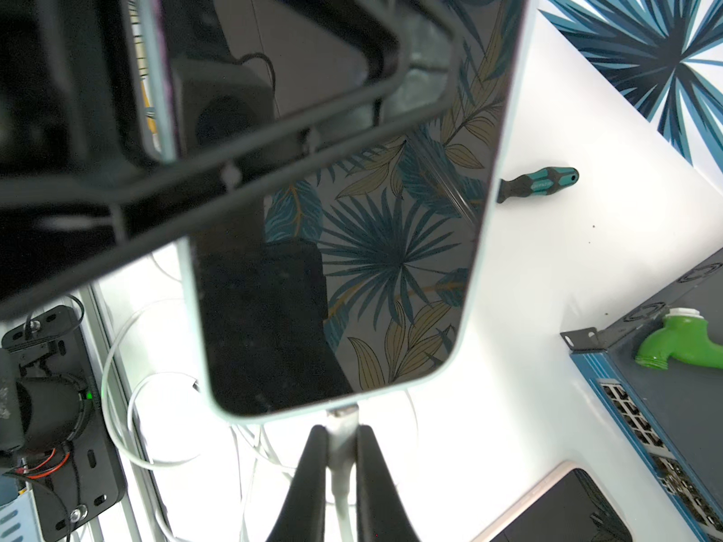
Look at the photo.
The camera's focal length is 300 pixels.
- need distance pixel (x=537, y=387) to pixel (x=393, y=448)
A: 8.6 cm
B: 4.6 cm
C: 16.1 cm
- C: 16.1 cm
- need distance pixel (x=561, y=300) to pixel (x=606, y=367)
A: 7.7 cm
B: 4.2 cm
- A: 7.7 cm
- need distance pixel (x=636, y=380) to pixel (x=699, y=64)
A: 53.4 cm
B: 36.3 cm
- B: 36.3 cm
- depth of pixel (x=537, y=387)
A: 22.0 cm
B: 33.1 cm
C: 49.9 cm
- B: 33.1 cm
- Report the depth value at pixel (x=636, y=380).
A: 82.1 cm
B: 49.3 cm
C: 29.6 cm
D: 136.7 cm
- C: 29.6 cm
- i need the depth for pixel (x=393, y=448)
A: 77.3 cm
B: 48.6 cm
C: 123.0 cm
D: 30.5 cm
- D: 30.5 cm
